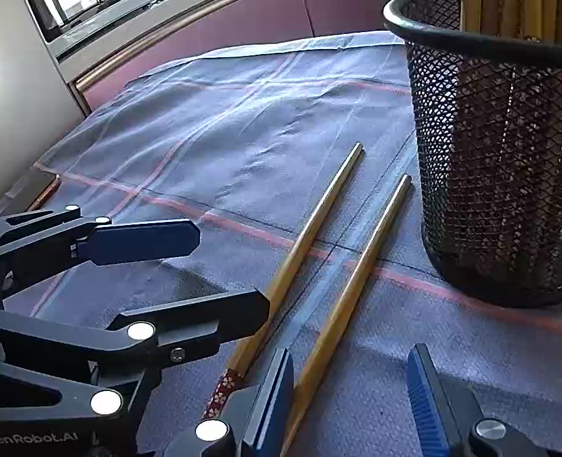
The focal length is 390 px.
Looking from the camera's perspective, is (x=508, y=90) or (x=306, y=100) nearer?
(x=508, y=90)

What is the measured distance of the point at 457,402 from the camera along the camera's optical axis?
3.09 inches

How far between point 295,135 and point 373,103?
0.194 feet

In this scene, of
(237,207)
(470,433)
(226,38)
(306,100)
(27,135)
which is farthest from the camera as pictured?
(226,38)

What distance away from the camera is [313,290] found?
159mm

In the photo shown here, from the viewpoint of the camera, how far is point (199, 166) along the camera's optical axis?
26.6cm

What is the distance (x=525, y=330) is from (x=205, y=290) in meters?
0.140

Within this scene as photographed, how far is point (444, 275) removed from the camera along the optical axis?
142mm

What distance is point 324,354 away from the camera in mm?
134

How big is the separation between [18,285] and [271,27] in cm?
102.1

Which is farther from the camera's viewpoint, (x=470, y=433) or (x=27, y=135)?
(x=27, y=135)

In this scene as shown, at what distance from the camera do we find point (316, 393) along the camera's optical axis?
127mm

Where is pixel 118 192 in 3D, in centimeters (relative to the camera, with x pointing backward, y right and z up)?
(-28.3, -12.8, 3.0)

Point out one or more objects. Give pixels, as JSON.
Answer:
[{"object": "black mesh holder", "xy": [522, 169]}]

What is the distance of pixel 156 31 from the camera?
0.720m

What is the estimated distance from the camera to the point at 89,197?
0.299m

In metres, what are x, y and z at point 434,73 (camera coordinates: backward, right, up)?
(-0.092, 0.039, 0.042)

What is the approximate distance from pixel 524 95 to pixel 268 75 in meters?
0.310
